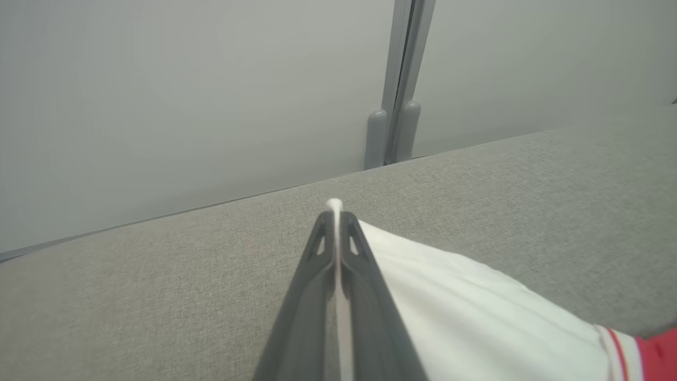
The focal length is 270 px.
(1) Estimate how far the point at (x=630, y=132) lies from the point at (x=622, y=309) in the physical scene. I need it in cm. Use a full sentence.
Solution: The segment joining the point at (x=622, y=309) and the point at (x=630, y=132) has a length of 26.1 cm.
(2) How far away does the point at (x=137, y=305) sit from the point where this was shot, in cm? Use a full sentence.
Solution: Seen from the camera, the point at (x=137, y=305) lies at a depth of 15.5 cm.
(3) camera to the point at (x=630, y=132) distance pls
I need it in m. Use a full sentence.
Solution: The point at (x=630, y=132) lies at roughly 0.293 m from the camera.
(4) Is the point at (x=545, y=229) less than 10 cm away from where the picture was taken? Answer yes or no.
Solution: No
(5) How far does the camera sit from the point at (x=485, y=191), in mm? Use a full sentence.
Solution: The point at (x=485, y=191) appears at a camera distance of 220 mm.
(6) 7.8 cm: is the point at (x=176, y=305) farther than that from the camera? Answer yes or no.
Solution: Yes
